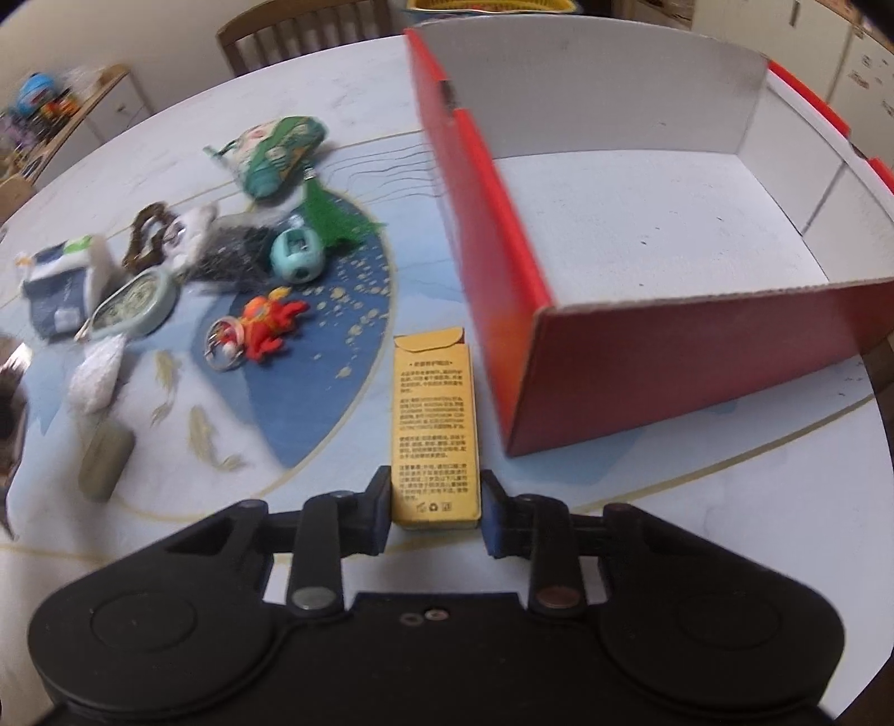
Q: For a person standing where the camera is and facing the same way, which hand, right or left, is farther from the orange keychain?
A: right
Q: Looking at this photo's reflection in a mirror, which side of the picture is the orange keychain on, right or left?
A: right
